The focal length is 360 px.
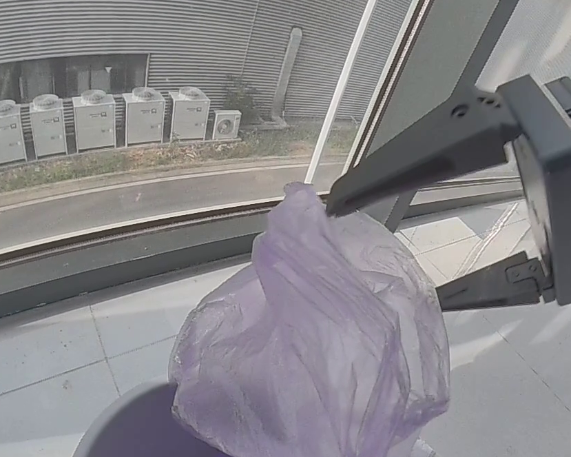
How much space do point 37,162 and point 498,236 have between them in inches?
50.84

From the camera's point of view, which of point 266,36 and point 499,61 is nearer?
point 266,36

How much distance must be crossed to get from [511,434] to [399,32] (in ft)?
2.75

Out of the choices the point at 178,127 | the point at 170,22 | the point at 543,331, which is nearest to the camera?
the point at 170,22

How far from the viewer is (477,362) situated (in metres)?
0.66

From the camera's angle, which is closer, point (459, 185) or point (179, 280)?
point (179, 280)

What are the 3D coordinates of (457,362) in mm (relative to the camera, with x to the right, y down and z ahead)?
(350, 271, 649)

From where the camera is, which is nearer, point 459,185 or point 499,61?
point 499,61

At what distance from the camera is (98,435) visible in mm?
229

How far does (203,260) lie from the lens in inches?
27.62

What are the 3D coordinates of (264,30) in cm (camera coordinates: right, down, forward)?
(-4.0, -32.1, 56.2)

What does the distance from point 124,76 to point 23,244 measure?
32.4cm

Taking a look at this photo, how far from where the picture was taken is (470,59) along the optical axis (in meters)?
0.59

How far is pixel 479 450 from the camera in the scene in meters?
0.49

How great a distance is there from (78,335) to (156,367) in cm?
13.9

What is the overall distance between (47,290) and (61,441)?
242 mm

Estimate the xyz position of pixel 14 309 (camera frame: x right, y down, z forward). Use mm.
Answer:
(-449, 114, 518)

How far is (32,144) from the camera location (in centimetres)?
47.9

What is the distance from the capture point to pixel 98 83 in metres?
0.48

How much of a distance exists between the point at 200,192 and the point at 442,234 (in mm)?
717

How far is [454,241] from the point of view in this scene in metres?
1.01

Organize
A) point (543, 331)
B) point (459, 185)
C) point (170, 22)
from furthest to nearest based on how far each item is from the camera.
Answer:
point (459, 185) > point (543, 331) > point (170, 22)

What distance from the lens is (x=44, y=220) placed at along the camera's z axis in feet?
1.84
